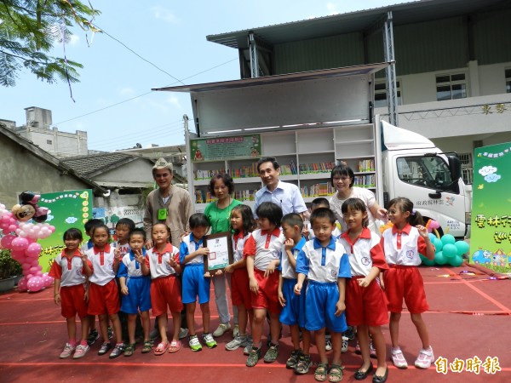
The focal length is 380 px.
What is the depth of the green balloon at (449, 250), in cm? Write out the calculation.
Edge pixels: (442, 250), (457, 250)
Real size ≈ 24.1 cm
Size in pixels = 457 - 442 = 15 px
Depth = focal length * real size / size in pixels = 380 * 24.1 / 15 = 610.5 cm
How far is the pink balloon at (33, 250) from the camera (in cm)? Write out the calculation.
Edge pixels: (25, 250), (41, 250)
Real size ≈ 25.9 cm
Size in pixels = 41 - 25 = 16 px
Depth = focal length * real size / size in pixels = 380 * 25.9 / 16 = 615.1 cm
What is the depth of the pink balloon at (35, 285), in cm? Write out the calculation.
Edge pixels: (26, 284), (44, 284)
Real size ≈ 29.6 cm
Size in pixels = 44 - 26 = 18 px
Depth = focal length * real size / size in pixels = 380 * 29.6 / 18 = 624.9 cm
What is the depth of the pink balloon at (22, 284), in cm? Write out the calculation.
Edge pixels: (22, 275), (22, 292)
Real size ≈ 29.0 cm
Size in pixels = 292 - 275 = 17 px
Depth = focal length * real size / size in pixels = 380 * 29.0 / 17 = 648.2 cm
